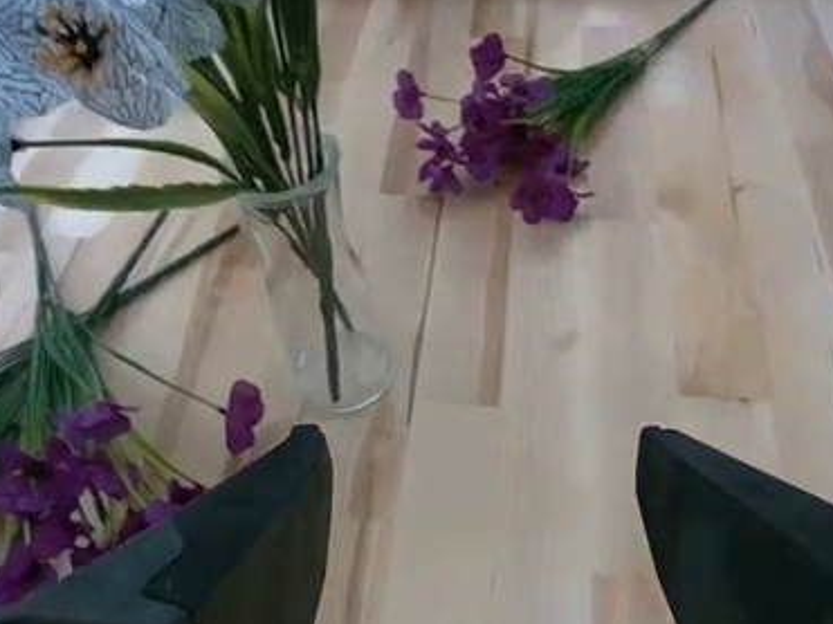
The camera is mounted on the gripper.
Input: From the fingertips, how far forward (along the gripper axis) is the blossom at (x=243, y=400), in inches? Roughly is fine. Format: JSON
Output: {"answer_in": 9}
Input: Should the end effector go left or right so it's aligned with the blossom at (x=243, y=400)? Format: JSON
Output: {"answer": "left"}
